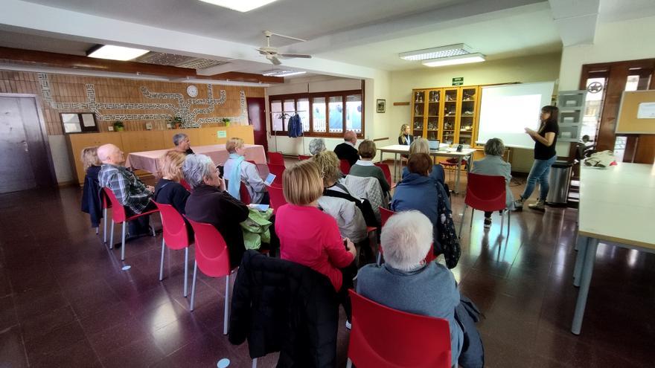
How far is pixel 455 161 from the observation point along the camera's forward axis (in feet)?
19.6

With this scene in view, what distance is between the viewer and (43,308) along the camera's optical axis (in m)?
2.35

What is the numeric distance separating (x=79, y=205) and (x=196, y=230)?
476cm

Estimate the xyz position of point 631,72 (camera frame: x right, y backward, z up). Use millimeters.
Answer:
(4368, -4219, 1604)

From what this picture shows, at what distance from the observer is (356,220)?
2.16 metres

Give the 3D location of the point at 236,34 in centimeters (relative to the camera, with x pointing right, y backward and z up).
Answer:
(-136, -438, 223)

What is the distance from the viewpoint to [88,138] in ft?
21.8

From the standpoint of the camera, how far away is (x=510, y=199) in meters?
3.24

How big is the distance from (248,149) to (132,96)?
12.6ft

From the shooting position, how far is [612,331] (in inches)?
76.2

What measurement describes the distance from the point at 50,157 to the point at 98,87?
1.94 metres

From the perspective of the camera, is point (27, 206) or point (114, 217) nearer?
point (114, 217)

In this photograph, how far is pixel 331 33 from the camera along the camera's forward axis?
14.6 feet

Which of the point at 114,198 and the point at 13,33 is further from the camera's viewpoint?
the point at 13,33

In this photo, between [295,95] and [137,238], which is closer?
[137,238]

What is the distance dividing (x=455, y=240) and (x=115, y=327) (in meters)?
2.56

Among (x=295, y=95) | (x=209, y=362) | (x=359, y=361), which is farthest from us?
(x=295, y=95)

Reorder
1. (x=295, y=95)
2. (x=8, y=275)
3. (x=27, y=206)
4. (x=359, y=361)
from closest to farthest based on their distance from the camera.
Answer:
(x=359, y=361)
(x=8, y=275)
(x=27, y=206)
(x=295, y=95)

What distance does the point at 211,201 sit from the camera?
1.92m

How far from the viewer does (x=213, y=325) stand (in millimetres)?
2096

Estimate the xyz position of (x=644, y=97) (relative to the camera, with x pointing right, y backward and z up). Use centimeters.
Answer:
(439, -406, 119)

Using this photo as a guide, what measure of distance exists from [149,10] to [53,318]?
317 cm

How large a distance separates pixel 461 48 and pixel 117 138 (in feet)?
25.2
